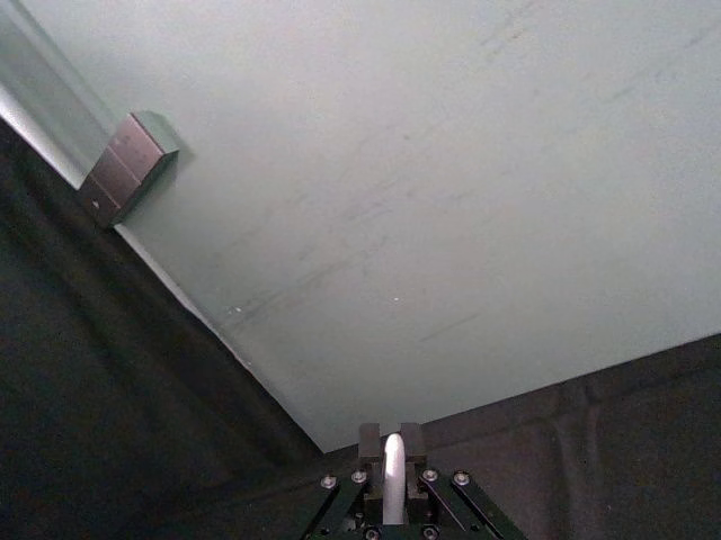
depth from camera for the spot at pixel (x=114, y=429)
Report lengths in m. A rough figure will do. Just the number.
0.86
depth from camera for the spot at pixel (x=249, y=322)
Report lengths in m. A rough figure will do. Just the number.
0.93
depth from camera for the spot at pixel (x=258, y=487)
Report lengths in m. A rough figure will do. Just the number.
0.60
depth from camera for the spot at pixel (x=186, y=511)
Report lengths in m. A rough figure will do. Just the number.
0.69
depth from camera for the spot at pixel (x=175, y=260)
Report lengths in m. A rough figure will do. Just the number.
0.93
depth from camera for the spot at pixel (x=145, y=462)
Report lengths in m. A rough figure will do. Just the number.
0.88
